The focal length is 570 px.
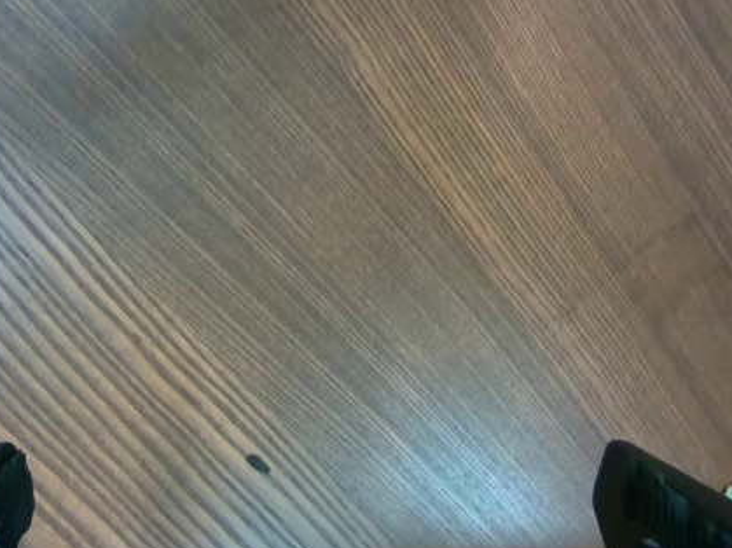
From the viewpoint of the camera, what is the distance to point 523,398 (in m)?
0.29

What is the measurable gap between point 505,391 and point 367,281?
0.305ft

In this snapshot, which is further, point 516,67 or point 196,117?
point 516,67

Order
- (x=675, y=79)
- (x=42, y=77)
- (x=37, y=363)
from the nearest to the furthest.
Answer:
1. (x=42, y=77)
2. (x=37, y=363)
3. (x=675, y=79)

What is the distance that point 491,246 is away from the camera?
0.27 meters

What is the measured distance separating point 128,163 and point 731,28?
0.917 ft

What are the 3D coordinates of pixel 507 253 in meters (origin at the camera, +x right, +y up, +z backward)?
(0.065, 0.009, -0.271)

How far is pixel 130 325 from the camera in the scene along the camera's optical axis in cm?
23.0

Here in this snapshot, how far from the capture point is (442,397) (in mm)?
277

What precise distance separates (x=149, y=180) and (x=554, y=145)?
179 millimetres

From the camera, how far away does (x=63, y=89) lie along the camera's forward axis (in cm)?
20.5

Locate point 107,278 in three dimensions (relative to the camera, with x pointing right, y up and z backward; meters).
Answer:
(-0.106, -0.002, -0.223)

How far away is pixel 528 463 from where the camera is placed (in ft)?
0.98

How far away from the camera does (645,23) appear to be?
266mm

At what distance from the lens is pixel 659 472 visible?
84 millimetres

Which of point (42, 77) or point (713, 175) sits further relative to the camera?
point (713, 175)

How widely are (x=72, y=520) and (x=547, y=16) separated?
30.5cm

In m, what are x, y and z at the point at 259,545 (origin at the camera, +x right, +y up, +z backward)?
(-0.051, -0.131, -0.268)

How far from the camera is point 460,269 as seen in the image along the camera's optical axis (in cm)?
26.6

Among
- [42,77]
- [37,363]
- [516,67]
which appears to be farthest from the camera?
[516,67]

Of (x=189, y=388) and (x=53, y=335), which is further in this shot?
(x=189, y=388)

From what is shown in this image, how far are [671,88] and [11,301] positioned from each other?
1.006 feet

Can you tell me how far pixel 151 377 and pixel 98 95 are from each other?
0.386ft
